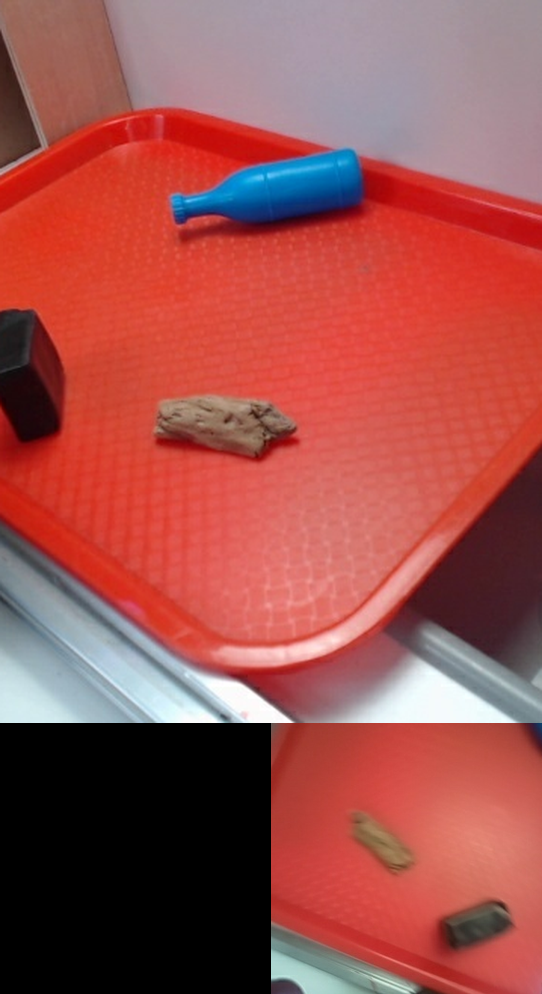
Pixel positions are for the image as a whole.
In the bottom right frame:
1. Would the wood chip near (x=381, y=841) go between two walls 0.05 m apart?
Yes.
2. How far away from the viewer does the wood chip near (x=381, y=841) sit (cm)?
25.6 cm.
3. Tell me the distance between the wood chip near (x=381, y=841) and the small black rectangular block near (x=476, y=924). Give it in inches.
4.0 in.
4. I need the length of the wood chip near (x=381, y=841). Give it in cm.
6.4 cm.
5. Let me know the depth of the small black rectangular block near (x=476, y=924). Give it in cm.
22.4 cm.
